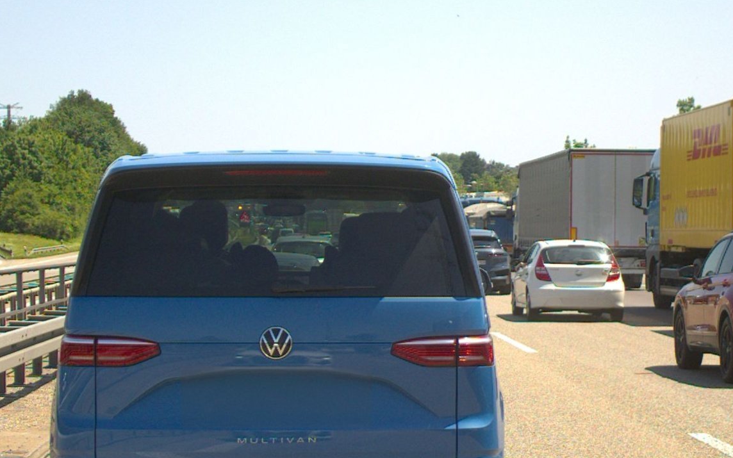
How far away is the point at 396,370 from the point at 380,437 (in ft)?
0.89

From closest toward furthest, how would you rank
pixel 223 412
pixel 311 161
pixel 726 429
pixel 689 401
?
pixel 223 412, pixel 311 161, pixel 726 429, pixel 689 401

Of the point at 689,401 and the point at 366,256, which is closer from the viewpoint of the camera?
the point at 366,256

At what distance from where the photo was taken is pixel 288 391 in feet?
28.9

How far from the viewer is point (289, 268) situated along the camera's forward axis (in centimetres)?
919

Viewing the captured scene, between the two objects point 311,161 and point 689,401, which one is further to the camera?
point 689,401

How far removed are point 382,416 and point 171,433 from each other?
85 centimetres

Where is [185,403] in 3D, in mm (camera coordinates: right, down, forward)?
(-726, 695, 8792)

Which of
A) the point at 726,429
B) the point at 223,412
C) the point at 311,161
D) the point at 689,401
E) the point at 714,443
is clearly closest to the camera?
the point at 223,412

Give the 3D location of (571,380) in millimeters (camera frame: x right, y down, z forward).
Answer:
(2144, 1579, 22964)

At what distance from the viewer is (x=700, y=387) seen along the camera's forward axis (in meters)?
22.1

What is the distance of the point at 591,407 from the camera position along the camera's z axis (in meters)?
19.4

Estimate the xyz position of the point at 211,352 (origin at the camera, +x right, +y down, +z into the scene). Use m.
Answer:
(-0.61, 0.49, 8.70)

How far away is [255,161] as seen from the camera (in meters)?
9.44

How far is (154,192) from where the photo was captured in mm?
8873

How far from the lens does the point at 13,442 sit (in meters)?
15.2

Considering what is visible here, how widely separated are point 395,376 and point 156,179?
124 centimetres

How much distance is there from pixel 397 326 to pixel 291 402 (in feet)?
1.71

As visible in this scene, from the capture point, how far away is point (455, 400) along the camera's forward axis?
8775 mm

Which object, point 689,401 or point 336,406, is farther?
point 689,401

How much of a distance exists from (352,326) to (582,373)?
15914 millimetres

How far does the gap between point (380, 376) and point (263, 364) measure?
471mm

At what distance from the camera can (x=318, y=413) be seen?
8.81 m
